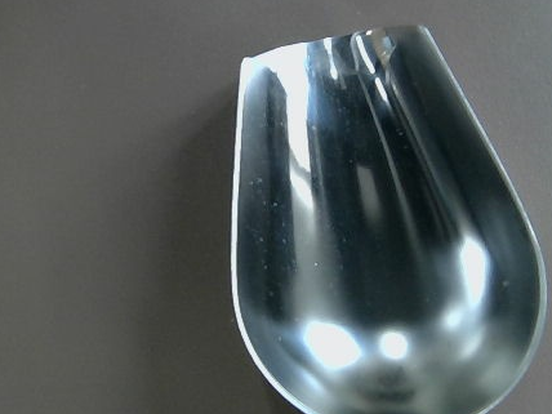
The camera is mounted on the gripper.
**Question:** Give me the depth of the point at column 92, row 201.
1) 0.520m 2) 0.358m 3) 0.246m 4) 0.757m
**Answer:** 3

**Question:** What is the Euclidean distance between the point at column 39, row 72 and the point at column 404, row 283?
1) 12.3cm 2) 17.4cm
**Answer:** 2

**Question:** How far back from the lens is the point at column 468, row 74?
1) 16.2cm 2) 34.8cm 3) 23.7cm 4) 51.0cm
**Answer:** 3

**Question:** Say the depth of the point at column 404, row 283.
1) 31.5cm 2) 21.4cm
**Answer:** 2

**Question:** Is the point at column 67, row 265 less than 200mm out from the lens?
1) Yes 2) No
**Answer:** 2

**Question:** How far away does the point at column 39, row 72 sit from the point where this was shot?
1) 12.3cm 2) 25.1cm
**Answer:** 2

